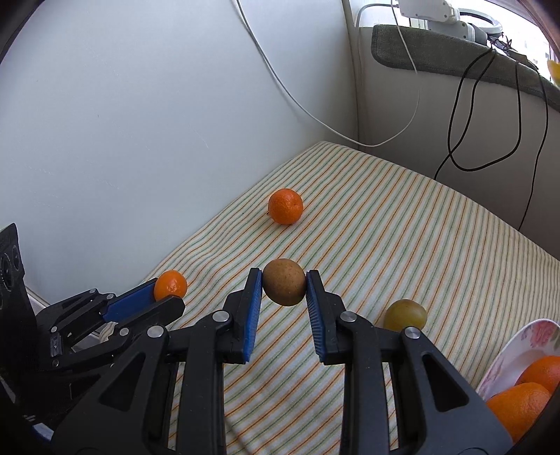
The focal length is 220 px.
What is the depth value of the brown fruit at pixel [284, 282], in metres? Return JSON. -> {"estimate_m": 0.106}
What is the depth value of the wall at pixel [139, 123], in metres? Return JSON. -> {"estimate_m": 0.157}
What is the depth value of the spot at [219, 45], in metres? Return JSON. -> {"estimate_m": 0.166}
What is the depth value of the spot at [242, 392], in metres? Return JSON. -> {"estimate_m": 0.124}
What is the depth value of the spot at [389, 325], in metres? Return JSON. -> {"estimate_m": 0.126}
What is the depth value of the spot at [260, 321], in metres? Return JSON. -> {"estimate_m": 0.164}
